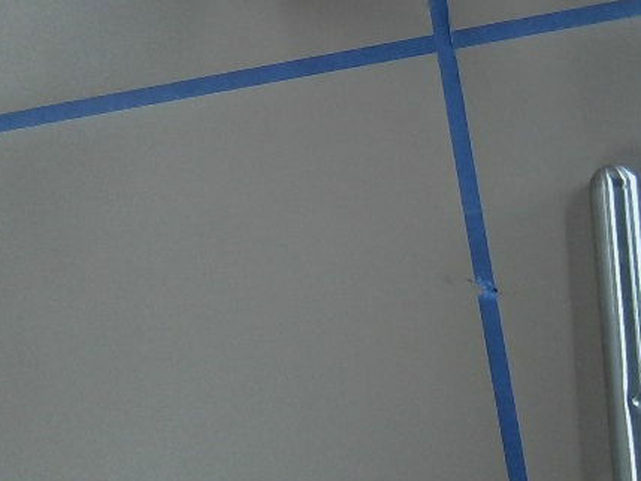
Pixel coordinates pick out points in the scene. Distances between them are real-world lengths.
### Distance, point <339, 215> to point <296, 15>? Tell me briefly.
Best guess: 11.3 centimeters.

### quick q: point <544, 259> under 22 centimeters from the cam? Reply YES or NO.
NO

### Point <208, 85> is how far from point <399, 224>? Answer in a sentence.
The distance is about 13.1 centimeters.

